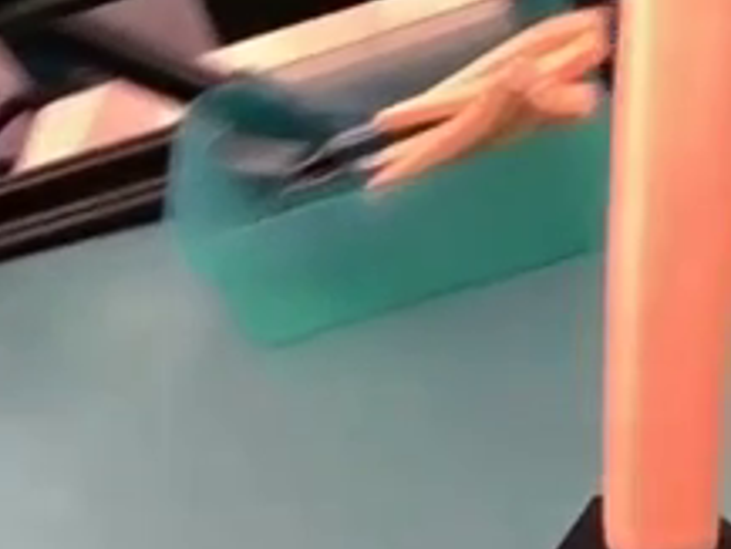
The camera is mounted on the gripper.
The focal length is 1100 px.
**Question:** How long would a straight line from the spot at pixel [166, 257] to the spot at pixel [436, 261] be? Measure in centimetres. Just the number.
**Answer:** 17.0

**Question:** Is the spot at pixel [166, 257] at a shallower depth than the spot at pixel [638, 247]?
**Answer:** no

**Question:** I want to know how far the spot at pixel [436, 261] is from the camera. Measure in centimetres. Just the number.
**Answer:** 46.3

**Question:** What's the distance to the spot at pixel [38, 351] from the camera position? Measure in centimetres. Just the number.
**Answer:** 54.8

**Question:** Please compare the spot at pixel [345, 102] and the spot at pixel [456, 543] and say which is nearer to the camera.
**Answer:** spot at pixel [456, 543]

